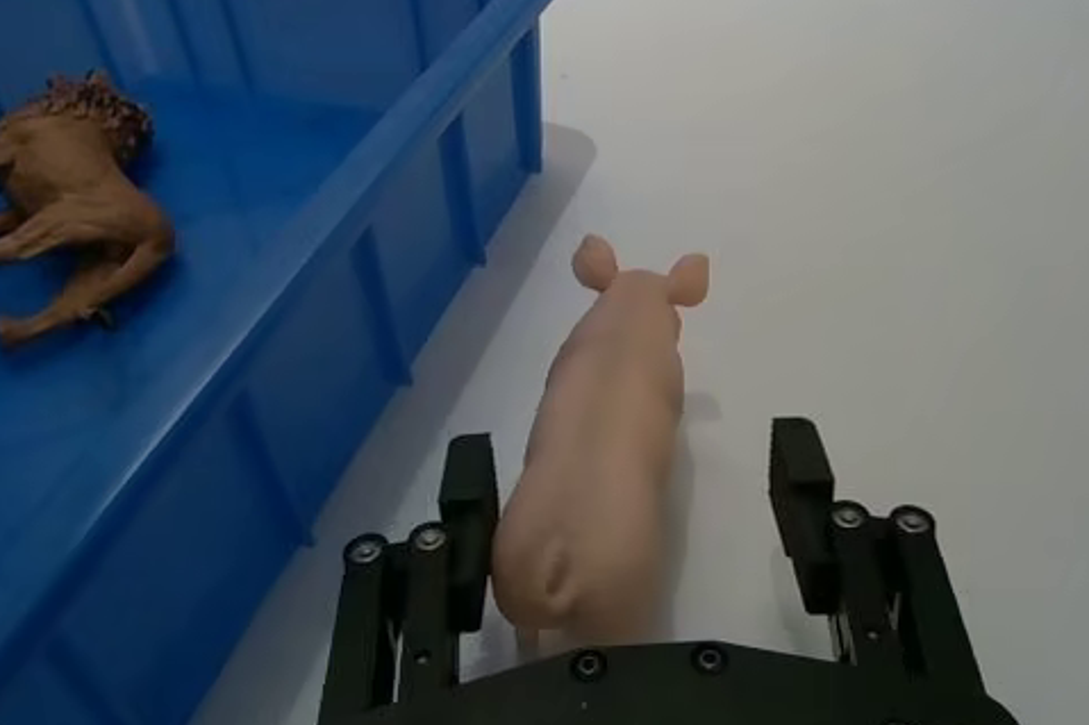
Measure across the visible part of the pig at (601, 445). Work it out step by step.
Real size ≈ 2.7 cm
Edges: (531, 435), (675, 456)
Size in pixels = sqrt((675 - 531)^2 + (456 - 435)^2) = 146 px
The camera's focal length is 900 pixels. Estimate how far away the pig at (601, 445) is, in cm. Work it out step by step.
Distance from the camera = focal length * real size / size in pixels = 900 * 2.7 / 146 = 16.6 cm
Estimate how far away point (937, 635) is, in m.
0.131
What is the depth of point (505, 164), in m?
0.268
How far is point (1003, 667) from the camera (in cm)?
17.5
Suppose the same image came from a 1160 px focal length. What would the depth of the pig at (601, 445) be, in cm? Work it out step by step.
Distance from the camera = focal length * real size / size in pixels = 1160 * 2.7 / 146 = 21.5 cm
